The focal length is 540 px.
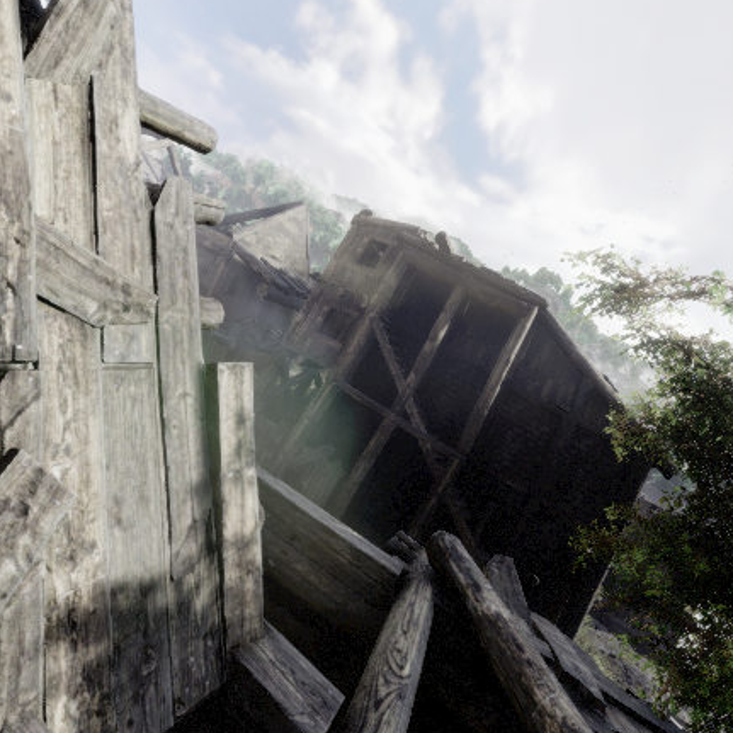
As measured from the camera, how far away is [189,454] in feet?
11.3

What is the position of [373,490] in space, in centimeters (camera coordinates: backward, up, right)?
(-2017, -432, 18)

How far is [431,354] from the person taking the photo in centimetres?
1804

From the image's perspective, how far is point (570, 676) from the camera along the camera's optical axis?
19.7 feet

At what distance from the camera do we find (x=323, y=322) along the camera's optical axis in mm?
19148

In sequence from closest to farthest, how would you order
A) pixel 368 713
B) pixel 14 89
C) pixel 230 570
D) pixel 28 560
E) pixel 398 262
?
pixel 28 560 → pixel 14 89 → pixel 230 570 → pixel 368 713 → pixel 398 262

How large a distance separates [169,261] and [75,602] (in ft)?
6.44

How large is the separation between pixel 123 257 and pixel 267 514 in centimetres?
399

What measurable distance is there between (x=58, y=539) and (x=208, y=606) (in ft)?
3.91

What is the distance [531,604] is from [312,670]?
1685 centimetres

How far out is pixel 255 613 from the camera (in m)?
3.83

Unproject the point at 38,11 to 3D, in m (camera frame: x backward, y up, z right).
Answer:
(-2.80, 2.06, -1.91)

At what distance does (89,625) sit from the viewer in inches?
108

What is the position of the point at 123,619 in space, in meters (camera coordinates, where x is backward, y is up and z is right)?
(-2.95, -1.32, -1.29)

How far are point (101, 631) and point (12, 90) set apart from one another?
2790 millimetres

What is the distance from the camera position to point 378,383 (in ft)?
67.4

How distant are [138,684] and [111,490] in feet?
3.33

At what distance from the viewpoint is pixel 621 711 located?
6.64 m

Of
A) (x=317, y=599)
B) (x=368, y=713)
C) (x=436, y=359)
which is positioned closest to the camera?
(x=368, y=713)

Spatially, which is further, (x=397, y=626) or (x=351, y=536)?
(x=351, y=536)

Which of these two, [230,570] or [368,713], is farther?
[368,713]

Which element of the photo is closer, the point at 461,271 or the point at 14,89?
the point at 14,89

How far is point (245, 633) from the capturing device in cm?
374
